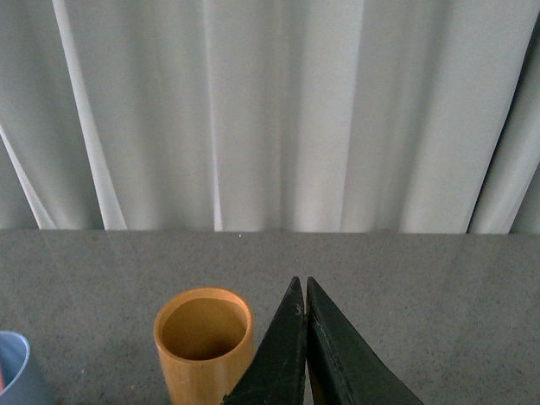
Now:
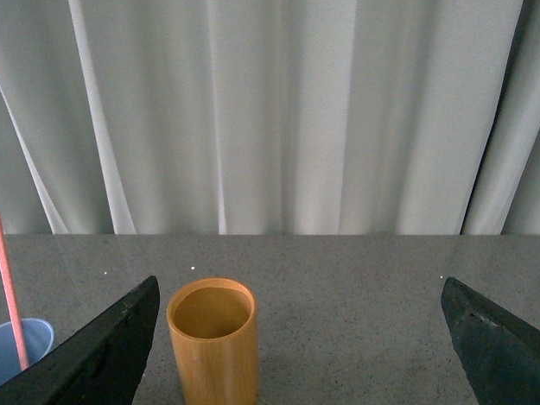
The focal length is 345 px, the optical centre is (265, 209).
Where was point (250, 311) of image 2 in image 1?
[246, 326]
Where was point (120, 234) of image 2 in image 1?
[110, 230]
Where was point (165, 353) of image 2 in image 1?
[155, 363]
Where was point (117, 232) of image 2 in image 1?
[106, 228]
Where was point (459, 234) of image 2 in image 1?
[465, 233]
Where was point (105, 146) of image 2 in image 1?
[92, 137]
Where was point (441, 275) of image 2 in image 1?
[447, 278]
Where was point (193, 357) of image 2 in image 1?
[183, 380]
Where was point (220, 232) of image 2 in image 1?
[216, 229]
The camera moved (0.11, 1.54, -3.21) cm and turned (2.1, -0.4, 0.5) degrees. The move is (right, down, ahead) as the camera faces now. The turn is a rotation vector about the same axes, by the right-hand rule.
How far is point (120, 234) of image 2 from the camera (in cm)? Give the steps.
In image 1: (110, 230)
Lens distortion: small
With the camera's turn undone = (110, 230) rotated by (-2.1, 0.4, -0.5) degrees = (113, 244)
Parallax in y = 244 - 234 = 10 px
Pixels from centre = 244 - 209 = 35 px
Depth = (focal length × move down - pixels from centre × move ahead) / parallax = (345 × 1.54 - 35 × (-3.21)) / 10 = (531.3 - (-112.35)) / 10 = 643.65 / 10 = 64.4 cm
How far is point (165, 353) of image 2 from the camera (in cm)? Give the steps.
In image 1: (155, 363)
Lens distortion: small
With the camera's turn undone = (155, 363) rotated by (-2.1, 0.4, -0.5) degrees = (157, 379)
Parallax in y = 379 - 353 = 26 px
Pixels from centre = 379 - 209 = 170 px
Depth = (focal length × move down - pixels from centre × move ahead) / parallax = (345 × 1.54 - 170 × (-3.21)) / 26 = (531.3 - (-545.7)) / 26 = 1077 / 26 = 41.4 cm
